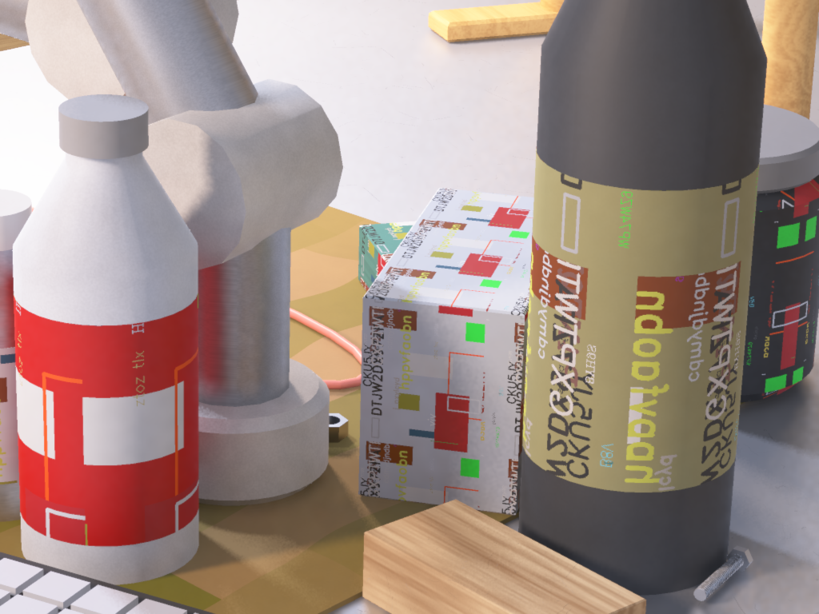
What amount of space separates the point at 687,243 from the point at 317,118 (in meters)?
0.16

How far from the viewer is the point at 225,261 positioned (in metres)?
0.96

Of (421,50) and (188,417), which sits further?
(421,50)

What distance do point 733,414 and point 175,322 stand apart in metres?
0.20

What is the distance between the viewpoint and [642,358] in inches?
35.55

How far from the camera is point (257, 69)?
150.5 centimetres

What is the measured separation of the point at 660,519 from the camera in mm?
927

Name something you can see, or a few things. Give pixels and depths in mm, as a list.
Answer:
- bottle [107, 357]: 897 mm
- bolt [725, 572]: 942 mm

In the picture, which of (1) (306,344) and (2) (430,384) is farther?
(1) (306,344)

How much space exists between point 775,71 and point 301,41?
329 mm

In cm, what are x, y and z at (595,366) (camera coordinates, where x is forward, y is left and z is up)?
(90.8, -6.3, -2.0)

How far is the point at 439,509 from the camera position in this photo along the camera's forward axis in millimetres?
937

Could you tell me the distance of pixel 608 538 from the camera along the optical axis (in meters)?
0.93

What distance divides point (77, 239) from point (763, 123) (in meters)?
0.33

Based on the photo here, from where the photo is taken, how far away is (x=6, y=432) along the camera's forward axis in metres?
0.96

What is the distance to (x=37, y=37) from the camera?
3.322 ft

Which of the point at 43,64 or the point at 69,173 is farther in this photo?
the point at 43,64

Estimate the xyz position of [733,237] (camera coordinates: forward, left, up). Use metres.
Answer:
(0.900, -0.109, 0.023)
